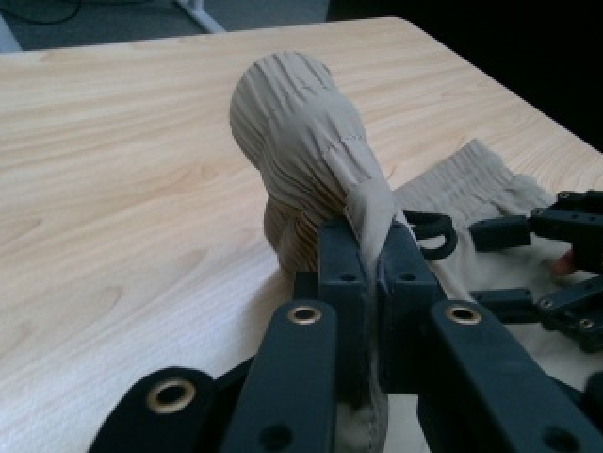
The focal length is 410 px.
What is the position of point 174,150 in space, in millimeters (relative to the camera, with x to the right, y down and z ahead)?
(-92, -55, 301)

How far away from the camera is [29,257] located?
0.22 m

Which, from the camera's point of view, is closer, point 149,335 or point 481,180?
point 149,335

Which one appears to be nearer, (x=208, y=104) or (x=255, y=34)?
(x=208, y=104)

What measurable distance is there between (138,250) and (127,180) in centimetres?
5.8

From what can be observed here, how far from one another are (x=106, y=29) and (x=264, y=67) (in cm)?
181.8

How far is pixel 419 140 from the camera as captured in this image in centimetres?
38.5

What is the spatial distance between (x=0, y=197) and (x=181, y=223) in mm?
101

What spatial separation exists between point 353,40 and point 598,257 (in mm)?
371

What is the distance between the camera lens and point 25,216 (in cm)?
23.8

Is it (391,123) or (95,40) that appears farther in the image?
(95,40)

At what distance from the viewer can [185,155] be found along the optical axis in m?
0.30

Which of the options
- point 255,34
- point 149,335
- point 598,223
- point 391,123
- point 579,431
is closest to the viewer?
point 579,431

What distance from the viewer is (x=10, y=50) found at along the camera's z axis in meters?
1.35

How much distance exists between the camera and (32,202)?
0.802ft

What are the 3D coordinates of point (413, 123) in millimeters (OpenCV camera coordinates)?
(112, -102, 403)

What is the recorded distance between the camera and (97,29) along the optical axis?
63.20 inches

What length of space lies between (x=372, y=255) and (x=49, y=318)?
0.597ft

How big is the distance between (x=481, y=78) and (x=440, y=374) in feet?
1.77

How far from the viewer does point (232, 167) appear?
30.2 centimetres

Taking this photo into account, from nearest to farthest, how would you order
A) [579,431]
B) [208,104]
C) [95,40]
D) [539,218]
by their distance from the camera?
[579,431], [539,218], [208,104], [95,40]

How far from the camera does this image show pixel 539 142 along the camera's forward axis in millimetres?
440

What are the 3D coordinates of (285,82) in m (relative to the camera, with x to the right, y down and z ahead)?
(-0.005, -0.043, 0.123)
